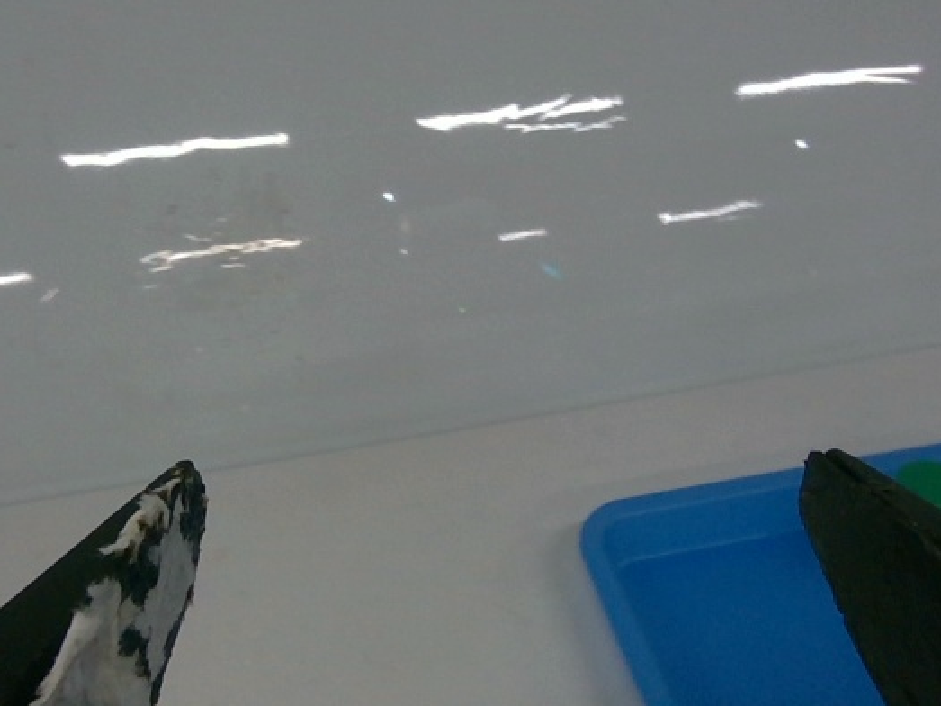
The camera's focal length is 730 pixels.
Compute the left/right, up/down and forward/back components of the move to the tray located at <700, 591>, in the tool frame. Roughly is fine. 140 millimeters right, then 275 millimeters down, then 206 millimeters forward
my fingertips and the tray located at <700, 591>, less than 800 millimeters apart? yep
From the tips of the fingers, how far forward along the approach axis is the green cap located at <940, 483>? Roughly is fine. 210 millimeters
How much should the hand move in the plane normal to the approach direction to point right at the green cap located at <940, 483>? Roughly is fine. 254 millimeters right, then 197 millimeters down
